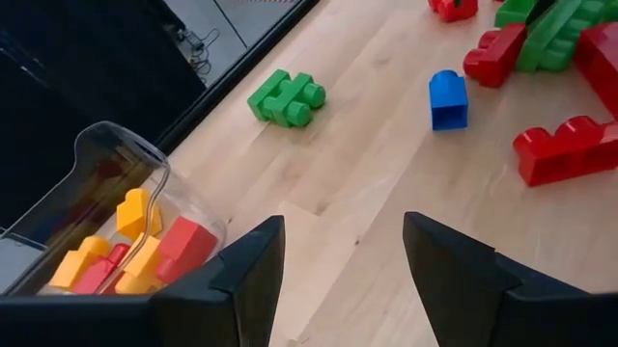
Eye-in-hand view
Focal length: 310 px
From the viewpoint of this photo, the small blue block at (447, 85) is 30 cm away.
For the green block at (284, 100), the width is 7 cm.
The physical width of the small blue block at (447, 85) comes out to 3 cm.
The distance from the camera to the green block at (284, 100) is 37 cm.
